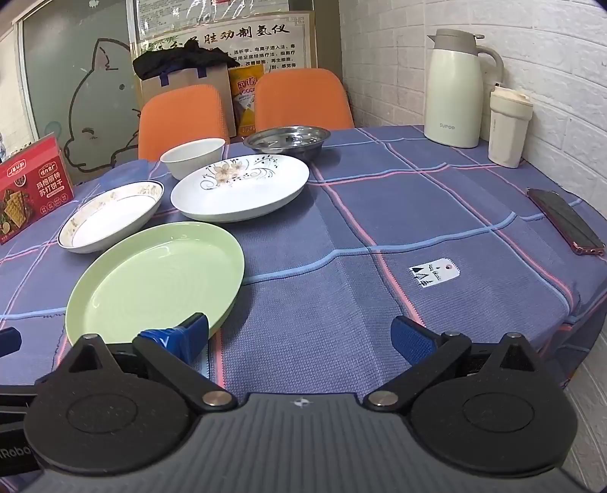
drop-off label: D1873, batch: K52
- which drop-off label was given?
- The drop-off label is D1873.
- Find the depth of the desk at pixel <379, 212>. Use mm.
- 319 mm
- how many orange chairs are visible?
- There are two orange chairs.
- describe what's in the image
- A robot gripper faces a table with a blue checked cloth, holding various dishes, a red box, a pitcher, a cup and a phone, with chairs and a white brick wall behind.
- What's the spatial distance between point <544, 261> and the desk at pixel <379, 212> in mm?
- 207 mm
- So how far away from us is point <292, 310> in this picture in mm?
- 214 mm
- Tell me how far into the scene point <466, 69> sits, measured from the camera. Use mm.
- 420 mm
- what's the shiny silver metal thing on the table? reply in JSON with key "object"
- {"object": "bowl"}
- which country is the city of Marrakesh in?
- Marrakesh is in Morocco.
